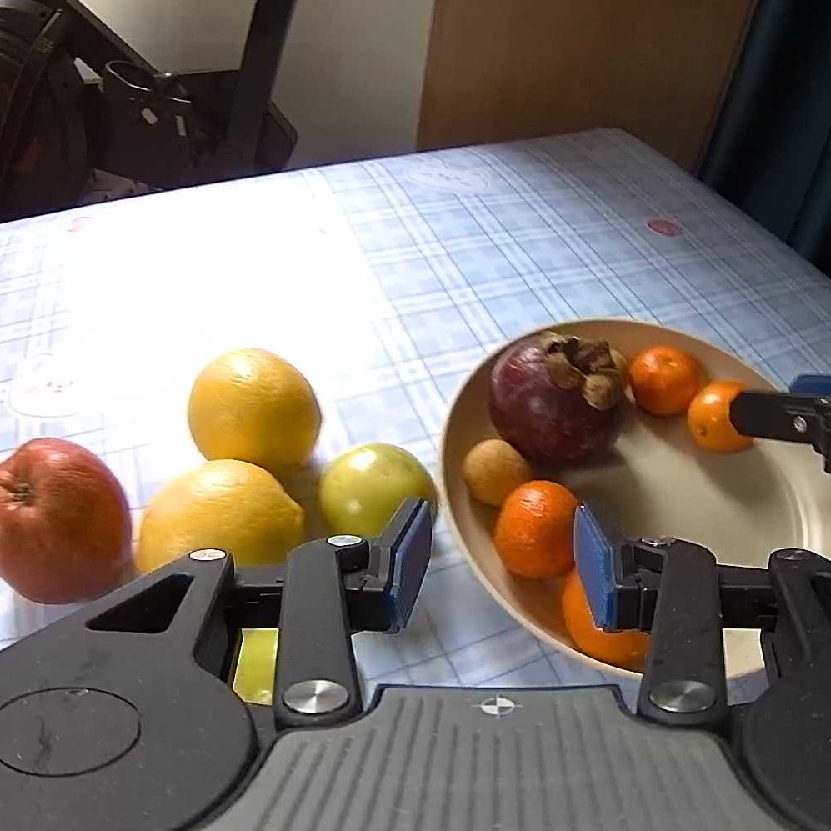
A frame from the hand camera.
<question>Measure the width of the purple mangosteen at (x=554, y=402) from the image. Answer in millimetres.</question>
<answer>59 millimetres.</answer>
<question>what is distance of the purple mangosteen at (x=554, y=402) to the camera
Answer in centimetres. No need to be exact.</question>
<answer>25 centimetres.</answer>
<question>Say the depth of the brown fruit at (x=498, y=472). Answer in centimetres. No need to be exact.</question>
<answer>25 centimetres.</answer>
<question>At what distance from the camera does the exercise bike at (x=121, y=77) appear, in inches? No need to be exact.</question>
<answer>27 inches.</answer>
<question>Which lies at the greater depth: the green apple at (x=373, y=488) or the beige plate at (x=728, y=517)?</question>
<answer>The beige plate.</answer>
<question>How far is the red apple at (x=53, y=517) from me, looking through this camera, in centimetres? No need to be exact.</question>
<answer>17 centimetres.</answer>
